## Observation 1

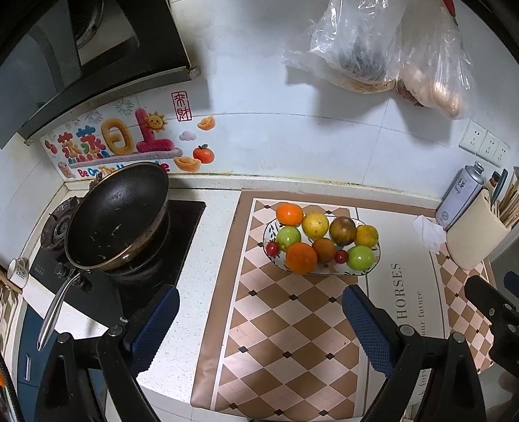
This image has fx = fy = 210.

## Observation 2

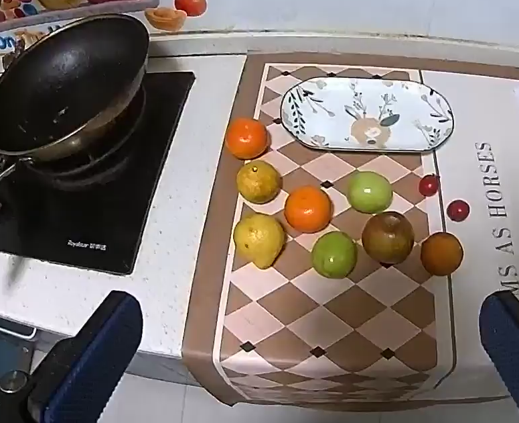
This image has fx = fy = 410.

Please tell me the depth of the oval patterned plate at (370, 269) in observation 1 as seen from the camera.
The camera is 392 millimetres from the oval patterned plate at (370, 269) in observation 1.
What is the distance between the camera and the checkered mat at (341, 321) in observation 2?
Maybe 473 millimetres.
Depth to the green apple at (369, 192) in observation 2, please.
514 millimetres.
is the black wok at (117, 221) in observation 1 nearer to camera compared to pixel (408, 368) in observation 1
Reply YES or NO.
NO
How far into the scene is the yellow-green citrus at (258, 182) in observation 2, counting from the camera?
Its depth is about 534 millimetres.
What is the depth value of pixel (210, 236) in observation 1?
Roughly 501 millimetres.
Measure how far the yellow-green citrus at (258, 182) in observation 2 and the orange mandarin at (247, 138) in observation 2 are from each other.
Looks like 82 millimetres.
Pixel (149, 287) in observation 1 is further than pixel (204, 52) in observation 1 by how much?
About 79 millimetres.
